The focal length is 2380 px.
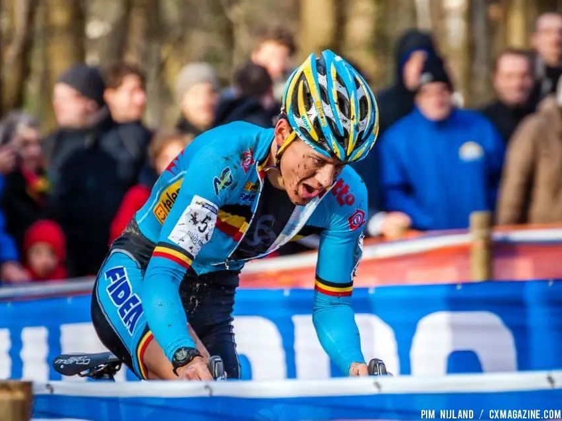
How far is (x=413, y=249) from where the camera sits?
15.9 m

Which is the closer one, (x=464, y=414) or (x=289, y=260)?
(x=464, y=414)

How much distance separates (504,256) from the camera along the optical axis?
15906 millimetres

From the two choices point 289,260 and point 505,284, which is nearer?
point 505,284

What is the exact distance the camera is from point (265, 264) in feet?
53.1

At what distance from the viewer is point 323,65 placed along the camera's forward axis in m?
9.24

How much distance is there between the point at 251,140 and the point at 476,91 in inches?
1850

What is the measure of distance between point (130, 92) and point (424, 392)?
981cm

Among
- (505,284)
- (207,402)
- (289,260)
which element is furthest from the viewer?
(289,260)

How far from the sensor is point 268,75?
17594 millimetres

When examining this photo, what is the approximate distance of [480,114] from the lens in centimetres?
1823

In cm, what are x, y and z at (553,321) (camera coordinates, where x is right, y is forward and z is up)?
(148, 1294, -60)

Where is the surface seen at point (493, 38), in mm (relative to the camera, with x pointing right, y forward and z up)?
(4914, 55126, 3977)

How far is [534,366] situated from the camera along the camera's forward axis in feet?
42.9

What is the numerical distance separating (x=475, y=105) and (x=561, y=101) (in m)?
35.3

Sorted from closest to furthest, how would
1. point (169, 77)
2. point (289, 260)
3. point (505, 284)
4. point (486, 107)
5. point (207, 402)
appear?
point (207, 402)
point (505, 284)
point (289, 260)
point (486, 107)
point (169, 77)

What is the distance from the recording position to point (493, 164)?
59.0 ft

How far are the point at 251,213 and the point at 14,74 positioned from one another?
1862cm

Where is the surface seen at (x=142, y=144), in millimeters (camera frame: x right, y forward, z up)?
(-1052, 18156, 506)

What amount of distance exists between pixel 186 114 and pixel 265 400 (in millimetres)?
10490

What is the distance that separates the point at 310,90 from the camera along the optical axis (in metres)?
9.11

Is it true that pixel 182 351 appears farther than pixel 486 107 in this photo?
No

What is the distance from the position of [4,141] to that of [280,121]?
8.56 metres
